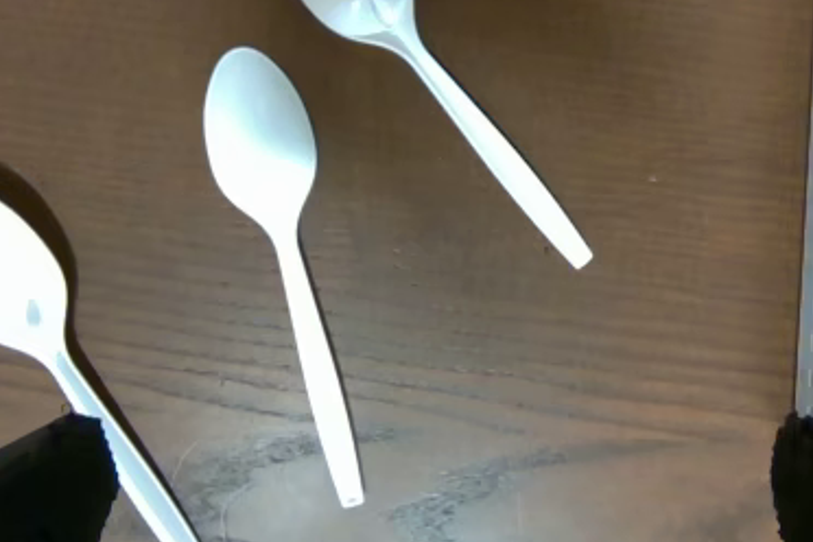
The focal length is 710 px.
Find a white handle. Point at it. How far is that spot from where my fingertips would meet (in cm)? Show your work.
Where the fingertips would meet: at (426, 455), depth ≈ 9.5 cm
White handle: at (313, 348), depth ≈ 25.5 cm
Ahead = object depth − fingertip depth = 25.5 − 9.5 = 16.0 cm
Right of the fingertips ≈ -4.2 cm
Down from the fingertips ≈ 1.8 cm
Straight-line distance = √(ahead² + right² + down²) = √(16.0² + (-4.2)² + 1.8²) = 16.6 cm
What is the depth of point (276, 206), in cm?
25.2
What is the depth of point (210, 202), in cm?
25.1
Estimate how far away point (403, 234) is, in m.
0.257
